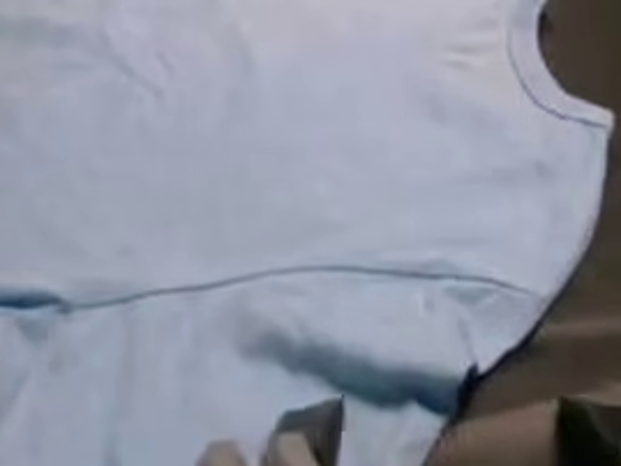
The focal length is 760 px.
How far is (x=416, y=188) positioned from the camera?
1.063ft

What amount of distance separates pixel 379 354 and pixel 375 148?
5.20 inches

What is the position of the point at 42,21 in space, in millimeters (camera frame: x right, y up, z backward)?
(-160, 128, -488)

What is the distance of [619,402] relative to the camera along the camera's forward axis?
0.231 meters

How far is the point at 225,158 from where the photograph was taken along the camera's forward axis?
354 mm

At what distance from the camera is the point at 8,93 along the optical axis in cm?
41.9

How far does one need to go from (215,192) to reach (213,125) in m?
0.056

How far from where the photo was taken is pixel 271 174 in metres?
0.341

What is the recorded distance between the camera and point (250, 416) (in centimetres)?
23.8

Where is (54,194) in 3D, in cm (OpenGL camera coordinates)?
(-10.7, 1.6, -34.1)

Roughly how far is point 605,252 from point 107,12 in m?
0.348

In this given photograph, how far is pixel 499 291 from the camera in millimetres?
266

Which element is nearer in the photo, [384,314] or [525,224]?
[384,314]

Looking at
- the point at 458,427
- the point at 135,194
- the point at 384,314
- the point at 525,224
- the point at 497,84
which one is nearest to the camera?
the point at 458,427

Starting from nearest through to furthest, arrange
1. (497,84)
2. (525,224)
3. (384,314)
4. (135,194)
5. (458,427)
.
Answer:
(458,427)
(384,314)
(525,224)
(135,194)
(497,84)

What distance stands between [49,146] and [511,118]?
8.62 inches

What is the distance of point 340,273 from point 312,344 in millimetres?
37

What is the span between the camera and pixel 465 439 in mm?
228

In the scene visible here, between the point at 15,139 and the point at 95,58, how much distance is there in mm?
85

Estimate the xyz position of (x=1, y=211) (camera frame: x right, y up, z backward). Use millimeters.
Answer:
(-126, 9, -335)

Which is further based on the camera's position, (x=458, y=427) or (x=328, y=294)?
(x=328, y=294)

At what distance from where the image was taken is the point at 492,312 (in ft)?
0.852

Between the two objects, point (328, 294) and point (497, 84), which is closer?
point (328, 294)
